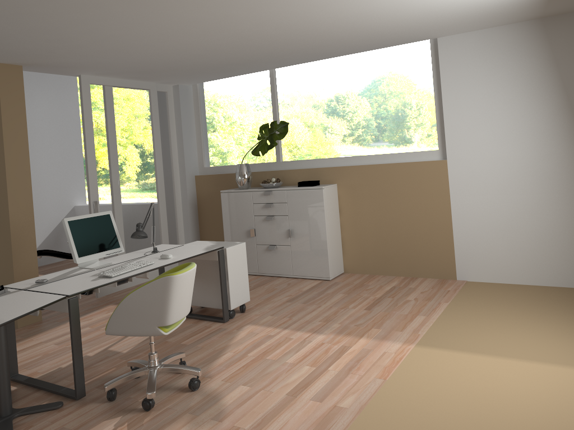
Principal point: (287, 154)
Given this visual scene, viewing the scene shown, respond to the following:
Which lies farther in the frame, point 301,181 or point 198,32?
point 301,181

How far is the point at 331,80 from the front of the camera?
6.13 meters

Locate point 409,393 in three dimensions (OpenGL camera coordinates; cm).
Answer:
(74, -144, -296)

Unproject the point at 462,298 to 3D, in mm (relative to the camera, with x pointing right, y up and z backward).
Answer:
(1667, -1378, -4694)

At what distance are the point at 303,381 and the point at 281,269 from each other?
2.82 m

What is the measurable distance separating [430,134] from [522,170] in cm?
102

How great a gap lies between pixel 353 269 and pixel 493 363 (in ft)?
8.97

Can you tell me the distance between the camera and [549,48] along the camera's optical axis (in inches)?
188

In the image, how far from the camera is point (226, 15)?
3887mm

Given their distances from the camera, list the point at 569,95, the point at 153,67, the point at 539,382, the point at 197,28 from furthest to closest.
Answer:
1. the point at 153,67
2. the point at 569,95
3. the point at 197,28
4. the point at 539,382

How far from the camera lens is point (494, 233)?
5.11m

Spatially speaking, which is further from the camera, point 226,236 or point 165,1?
point 226,236

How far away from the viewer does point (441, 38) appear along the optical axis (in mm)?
5312

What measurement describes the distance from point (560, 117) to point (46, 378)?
195 inches

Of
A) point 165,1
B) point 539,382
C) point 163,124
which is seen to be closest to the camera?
point 539,382

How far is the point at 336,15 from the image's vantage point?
4.15m

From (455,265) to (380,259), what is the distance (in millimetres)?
845

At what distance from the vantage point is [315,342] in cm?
388

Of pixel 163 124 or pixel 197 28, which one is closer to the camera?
pixel 197 28

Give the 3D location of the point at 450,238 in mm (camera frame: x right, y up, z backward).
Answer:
(1775, -918, -5341)

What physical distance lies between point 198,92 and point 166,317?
4.61 meters

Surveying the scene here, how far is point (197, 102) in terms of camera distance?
23.8 ft

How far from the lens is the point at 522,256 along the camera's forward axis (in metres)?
4.98
